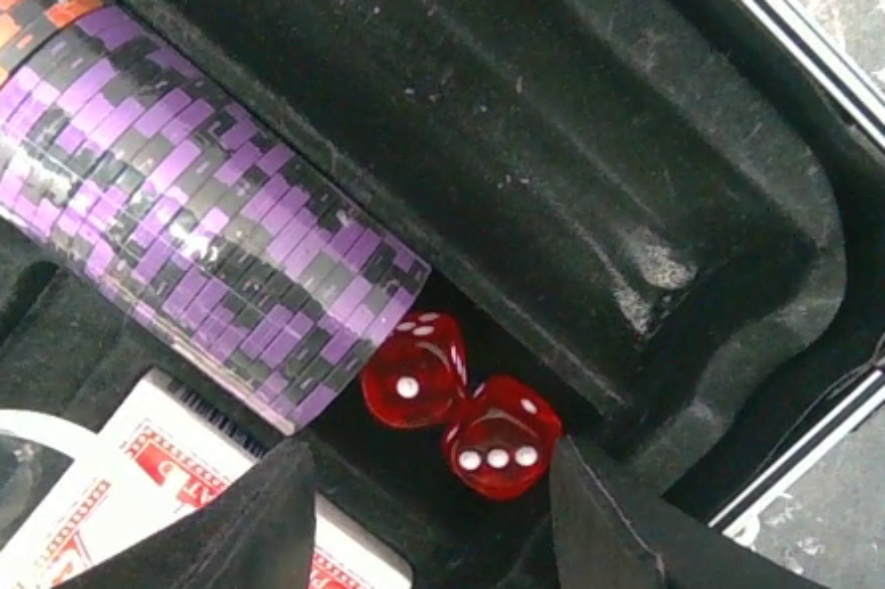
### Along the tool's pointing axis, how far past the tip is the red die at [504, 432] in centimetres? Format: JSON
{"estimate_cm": 1.0}

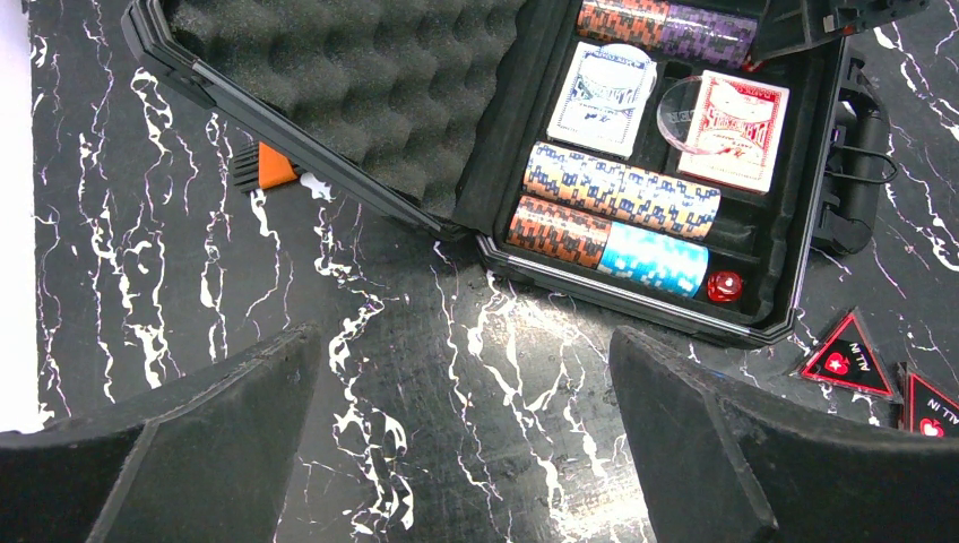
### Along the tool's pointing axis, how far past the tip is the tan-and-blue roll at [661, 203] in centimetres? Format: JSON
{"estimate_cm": 17.6}

